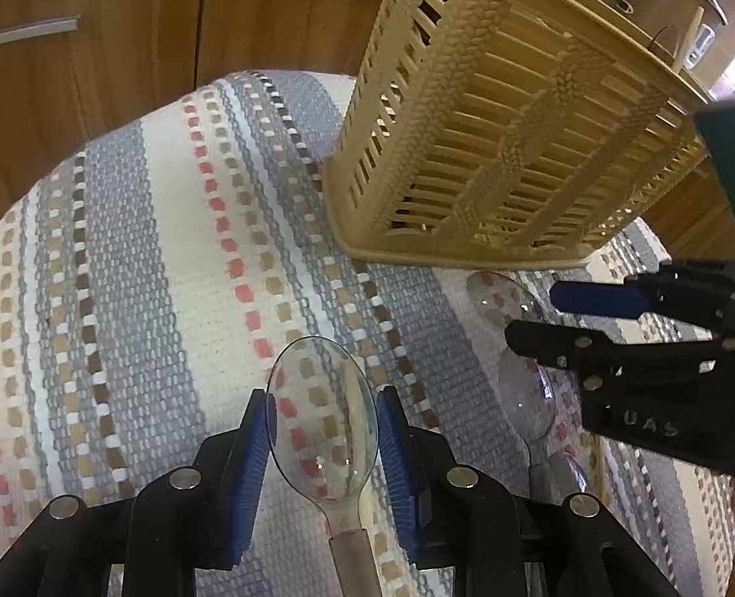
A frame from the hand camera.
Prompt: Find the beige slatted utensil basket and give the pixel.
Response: [513, 140]

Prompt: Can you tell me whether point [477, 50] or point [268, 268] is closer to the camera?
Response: It's point [477, 50].

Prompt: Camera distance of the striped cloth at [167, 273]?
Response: I'd say 162 millimetres.

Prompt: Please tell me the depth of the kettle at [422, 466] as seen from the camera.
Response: I can't see the kettle here.

